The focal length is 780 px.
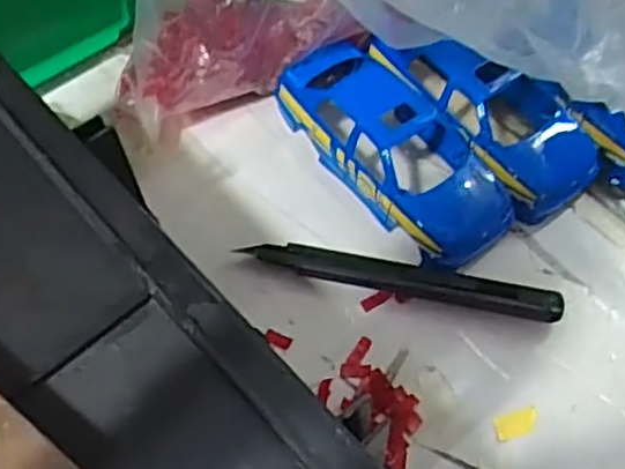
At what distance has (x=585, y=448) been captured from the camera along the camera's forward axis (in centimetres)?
31.2

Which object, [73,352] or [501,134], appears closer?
[73,352]

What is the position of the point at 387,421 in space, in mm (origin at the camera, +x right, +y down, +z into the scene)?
(31, 77, 318)

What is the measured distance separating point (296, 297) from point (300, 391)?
11.3cm

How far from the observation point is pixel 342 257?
35.7 centimetres

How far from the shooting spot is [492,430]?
317 mm

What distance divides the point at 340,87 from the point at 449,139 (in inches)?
2.32

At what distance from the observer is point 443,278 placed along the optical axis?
0.350 m

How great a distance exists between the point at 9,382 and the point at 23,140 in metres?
0.092

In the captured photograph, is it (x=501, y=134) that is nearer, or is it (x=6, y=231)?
(x=6, y=231)

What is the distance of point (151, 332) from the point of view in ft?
0.791

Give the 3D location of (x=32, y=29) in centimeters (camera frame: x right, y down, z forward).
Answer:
(-15.1, -11.1, 42.3)

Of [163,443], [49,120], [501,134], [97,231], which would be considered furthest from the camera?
[501,134]

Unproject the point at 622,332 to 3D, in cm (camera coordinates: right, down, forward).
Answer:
(13.7, 4.3, 34.1)

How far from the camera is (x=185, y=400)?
0.231 meters

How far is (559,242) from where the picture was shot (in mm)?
366

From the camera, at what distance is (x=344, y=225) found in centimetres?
36.7

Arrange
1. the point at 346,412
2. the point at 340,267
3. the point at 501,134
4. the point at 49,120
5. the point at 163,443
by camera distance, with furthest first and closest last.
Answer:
the point at 501,134 → the point at 340,267 → the point at 346,412 → the point at 49,120 → the point at 163,443

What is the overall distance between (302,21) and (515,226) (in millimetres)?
140

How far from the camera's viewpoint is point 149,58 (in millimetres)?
385

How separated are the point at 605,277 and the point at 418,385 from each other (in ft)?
0.342

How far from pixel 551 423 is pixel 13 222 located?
22.2 cm

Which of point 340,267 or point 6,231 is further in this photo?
point 340,267
